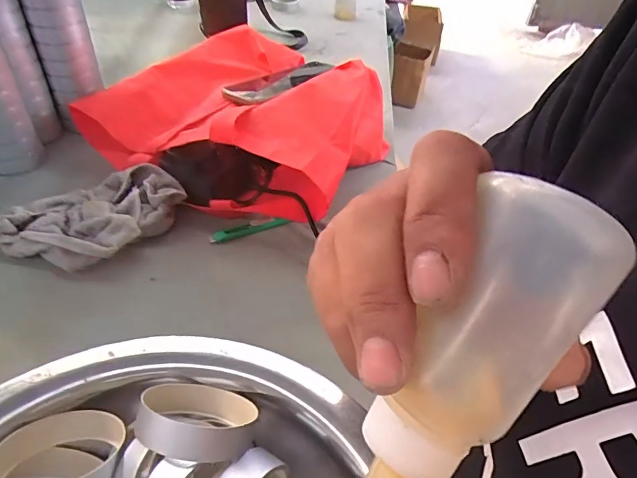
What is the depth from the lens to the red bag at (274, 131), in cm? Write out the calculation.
Edges: (116, 82), (378, 161)
Actual span across the line of sight ≈ 34.3 cm
Apparent span = √((378 − 116)² + (161 − 82)²) = 274 px
Focal length ≈ 450 px
Distance = focal length × actual span / apparent span = 450 × 34.3 / 274 = 56.3 cm
